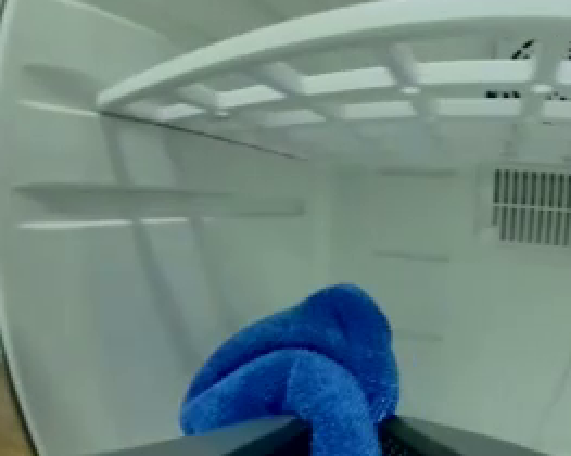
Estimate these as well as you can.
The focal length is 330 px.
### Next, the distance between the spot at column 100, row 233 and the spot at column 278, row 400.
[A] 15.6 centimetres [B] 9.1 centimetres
[B]

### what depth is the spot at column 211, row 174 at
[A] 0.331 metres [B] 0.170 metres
[B]

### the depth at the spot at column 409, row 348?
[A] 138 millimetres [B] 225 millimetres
[B]

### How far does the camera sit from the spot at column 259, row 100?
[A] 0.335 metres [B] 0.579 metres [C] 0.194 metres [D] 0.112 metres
[D]

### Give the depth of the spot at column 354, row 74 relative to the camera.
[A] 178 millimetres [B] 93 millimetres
[B]

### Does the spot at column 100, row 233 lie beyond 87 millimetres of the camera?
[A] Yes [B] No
[A]

